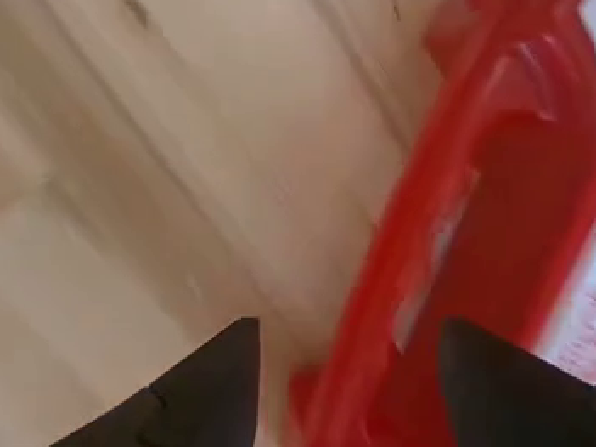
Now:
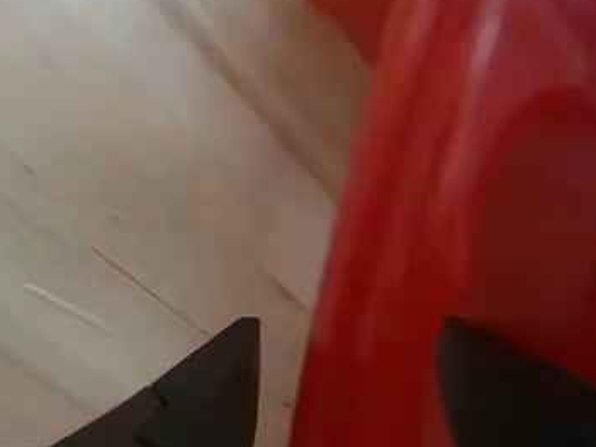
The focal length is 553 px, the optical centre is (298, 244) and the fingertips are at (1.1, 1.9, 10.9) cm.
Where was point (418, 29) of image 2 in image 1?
[463, 73]
